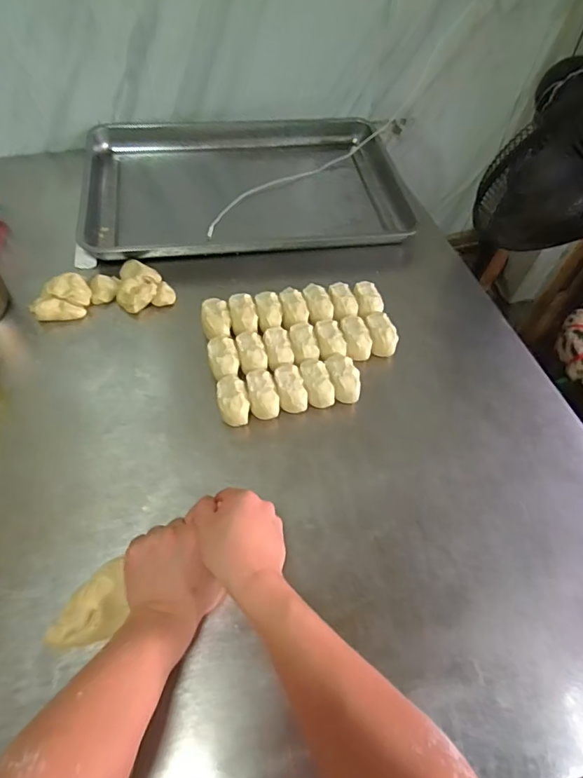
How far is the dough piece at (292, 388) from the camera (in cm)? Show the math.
Endpoints: (285, 364), (297, 414)
Actual span ≈ 7.4 cm
Span in pixels = √((297 − 285)² + (414 − 364)²) = 51 px
Focal length ≈ 480 px
Distance = focal length × actual span ÷ span in pixels = 480 × 7.4 ÷ 51 = 69.6 cm
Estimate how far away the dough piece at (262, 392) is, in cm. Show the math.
Endpoints: (258, 370), (267, 420)
Actual span ≈ 7.3 cm
Span in pixels = √((267 − 258)² + (420 − 370)²) = 51 px
Distance = focal length × actual span ÷ span in pixels = 480 × 7.3 ÷ 51 = 68.7 cm
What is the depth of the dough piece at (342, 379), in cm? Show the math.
Endpoints: (337, 354), (353, 403)
Actual span ≈ 7.7 cm
Span in pixels = √((353 − 337)² + (403 − 354)²) = 52 px
Distance = focal length × actual span ÷ span in pixels = 480 × 7.7 ÷ 52 = 71.1 cm
